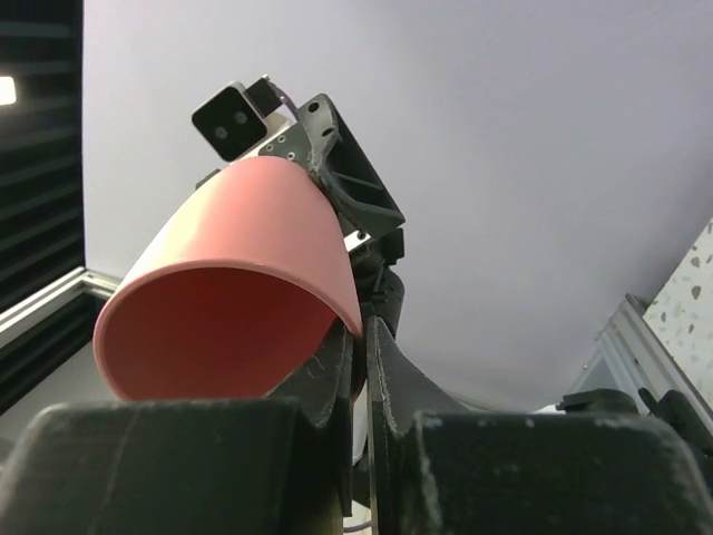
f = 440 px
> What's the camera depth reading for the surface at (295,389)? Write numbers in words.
eighty-four millimetres
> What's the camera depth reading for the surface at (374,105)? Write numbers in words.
six hundred ten millimetres
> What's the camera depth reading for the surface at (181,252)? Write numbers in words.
one hundred fourteen millimetres
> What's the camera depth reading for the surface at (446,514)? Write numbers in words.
twenty-nine millimetres
